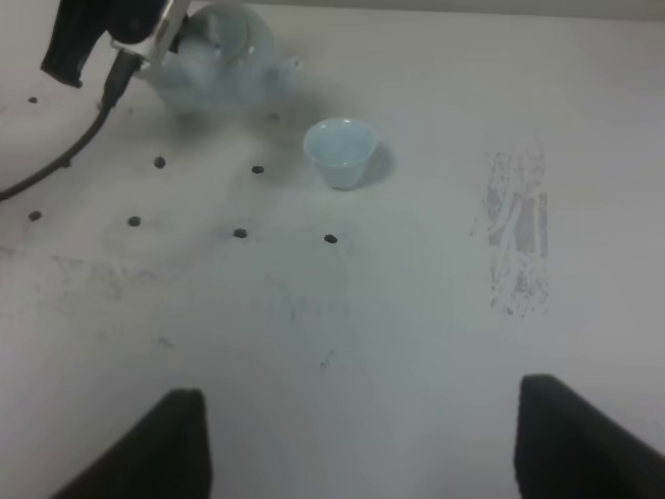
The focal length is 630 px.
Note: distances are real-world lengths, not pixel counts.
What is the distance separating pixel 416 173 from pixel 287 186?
110 millimetres

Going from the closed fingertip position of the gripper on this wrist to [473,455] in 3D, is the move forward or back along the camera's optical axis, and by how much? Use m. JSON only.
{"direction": "forward", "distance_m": 0.251}

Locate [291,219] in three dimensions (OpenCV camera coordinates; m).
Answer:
(-0.035, -0.025, 0.509)

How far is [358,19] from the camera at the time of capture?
706 millimetres

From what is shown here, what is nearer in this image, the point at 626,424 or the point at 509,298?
the point at 626,424

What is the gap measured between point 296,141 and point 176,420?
1.602ft

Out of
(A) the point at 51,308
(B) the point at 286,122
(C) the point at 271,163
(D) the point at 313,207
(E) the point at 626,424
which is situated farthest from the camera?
(B) the point at 286,122

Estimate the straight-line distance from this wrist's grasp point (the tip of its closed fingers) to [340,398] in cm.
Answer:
28.7

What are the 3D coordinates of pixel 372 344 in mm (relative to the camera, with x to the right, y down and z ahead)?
(25, 63, 425)

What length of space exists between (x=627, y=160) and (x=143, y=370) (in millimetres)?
414

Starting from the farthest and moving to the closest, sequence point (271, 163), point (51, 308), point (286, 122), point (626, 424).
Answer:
point (286, 122), point (271, 163), point (51, 308), point (626, 424)

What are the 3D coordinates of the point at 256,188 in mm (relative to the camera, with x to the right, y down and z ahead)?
(-67, -53, 535)

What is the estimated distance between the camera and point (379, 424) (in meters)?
0.39

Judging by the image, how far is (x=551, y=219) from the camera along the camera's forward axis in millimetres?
491

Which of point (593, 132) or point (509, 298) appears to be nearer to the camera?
point (509, 298)

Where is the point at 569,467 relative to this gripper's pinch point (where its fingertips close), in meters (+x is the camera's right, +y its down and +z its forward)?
(0.032, 0.002, -0.025)

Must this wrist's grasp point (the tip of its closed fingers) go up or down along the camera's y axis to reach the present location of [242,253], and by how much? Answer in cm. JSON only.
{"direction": "up", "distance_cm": 2.8}

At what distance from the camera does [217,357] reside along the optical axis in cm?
42.7

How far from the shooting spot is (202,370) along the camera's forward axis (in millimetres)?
421

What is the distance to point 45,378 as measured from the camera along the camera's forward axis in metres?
0.42

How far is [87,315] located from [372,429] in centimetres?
22.2

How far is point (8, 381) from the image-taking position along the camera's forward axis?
1.396 ft

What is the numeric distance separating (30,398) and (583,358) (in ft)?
1.18

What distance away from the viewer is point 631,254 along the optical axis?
0.46 metres

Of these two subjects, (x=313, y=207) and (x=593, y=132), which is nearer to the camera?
(x=313, y=207)

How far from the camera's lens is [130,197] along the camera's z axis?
1.766 feet

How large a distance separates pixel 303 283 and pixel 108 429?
16.1 cm
